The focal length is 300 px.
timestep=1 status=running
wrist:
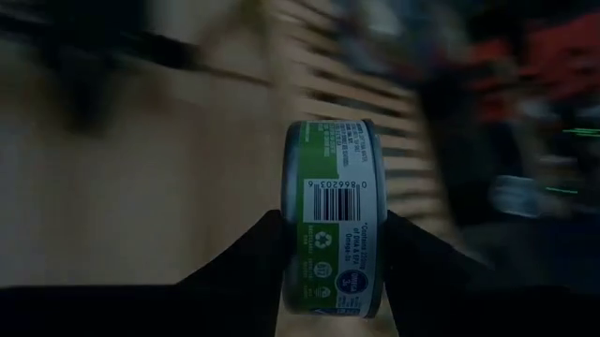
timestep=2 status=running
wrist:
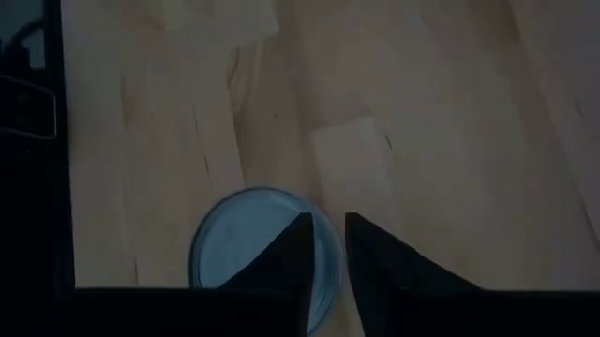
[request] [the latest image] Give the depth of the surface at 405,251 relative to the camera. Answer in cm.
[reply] 7.3
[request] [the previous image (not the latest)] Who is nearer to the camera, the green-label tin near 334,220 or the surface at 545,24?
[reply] green-label tin near 334,220
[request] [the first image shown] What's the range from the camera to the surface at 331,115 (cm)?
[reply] 29.7
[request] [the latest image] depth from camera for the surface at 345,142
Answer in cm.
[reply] 19.2
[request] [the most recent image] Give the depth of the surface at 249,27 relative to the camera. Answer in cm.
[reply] 22.2
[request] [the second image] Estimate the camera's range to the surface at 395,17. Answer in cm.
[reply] 19.6
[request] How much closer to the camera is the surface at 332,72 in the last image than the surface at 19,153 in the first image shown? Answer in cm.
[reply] 5.9
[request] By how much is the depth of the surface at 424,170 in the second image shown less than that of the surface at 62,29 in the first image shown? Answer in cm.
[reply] 5.2
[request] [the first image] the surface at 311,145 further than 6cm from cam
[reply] Yes
